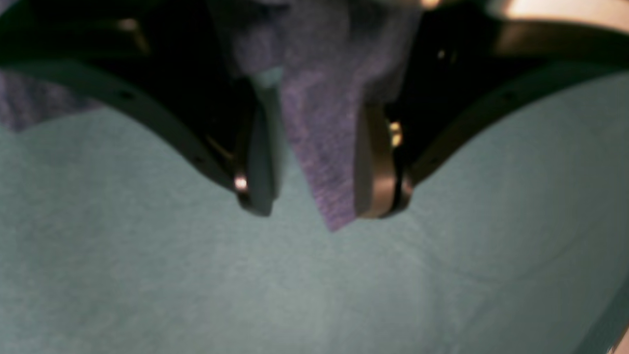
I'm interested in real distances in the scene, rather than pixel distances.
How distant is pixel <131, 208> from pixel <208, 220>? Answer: around 2.7 centimeters
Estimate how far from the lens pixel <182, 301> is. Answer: around 11.4 centimeters
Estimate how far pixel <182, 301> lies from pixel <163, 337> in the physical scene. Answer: around 1.5 centimeters
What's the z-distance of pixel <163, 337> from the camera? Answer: around 11.2 centimeters
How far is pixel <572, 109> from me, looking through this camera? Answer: around 25.2 centimeters
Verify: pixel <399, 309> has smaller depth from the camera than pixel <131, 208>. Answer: no
